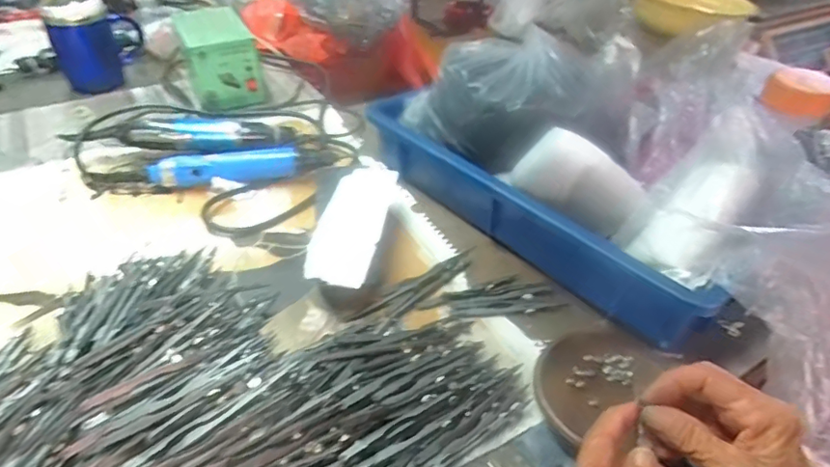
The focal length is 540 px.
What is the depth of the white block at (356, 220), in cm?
54.8
